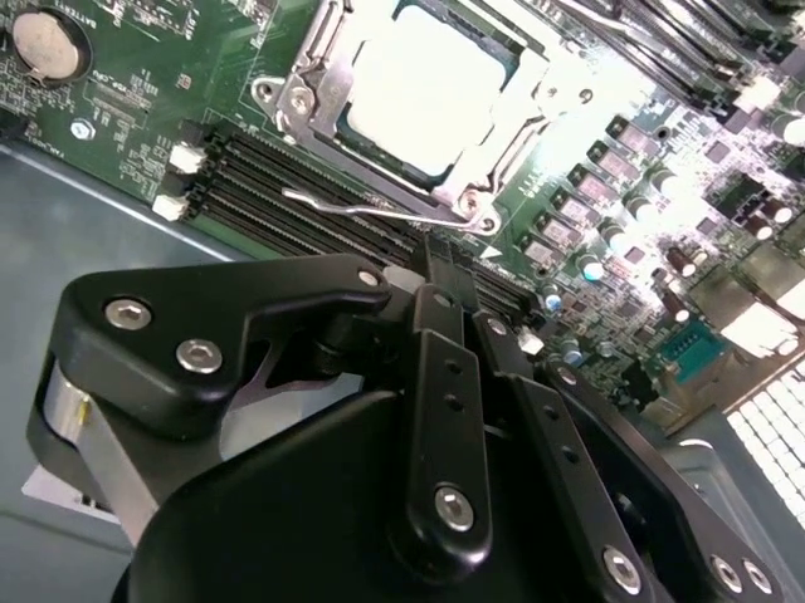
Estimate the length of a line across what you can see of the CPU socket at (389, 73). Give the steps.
Physical size ≈ 8.3 cm
Opposite edges: (307, 36), (536, 140)
Apparent size = sqrt((536 - 307)^2 + (140 - 36)^2) = 252 px
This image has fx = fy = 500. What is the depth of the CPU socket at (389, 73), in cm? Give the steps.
Depth = focal length * physical size / apparent size = 500 * 8.3 / 252 = 16.5 cm
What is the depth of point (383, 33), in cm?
15.3
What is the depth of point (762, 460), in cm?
17.6
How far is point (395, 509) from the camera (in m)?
0.06
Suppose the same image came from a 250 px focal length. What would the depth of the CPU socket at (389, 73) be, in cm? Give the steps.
Depth = focal length * physical size / apparent size = 250 * 8.3 / 252 = 8.2 cm
